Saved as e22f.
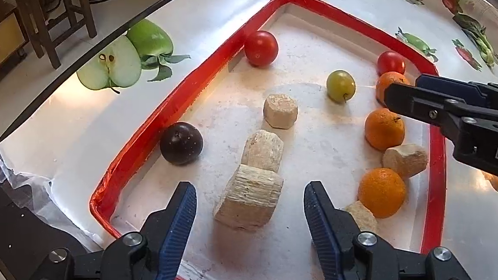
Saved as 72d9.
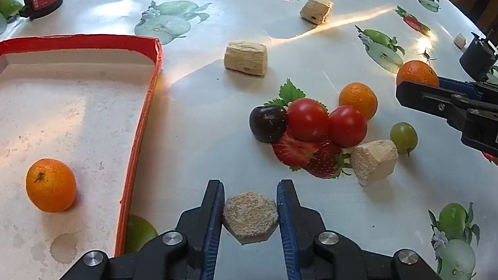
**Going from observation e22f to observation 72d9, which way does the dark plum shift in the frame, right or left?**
Right

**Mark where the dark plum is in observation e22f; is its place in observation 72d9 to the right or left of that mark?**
Right

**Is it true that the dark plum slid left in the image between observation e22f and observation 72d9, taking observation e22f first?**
No

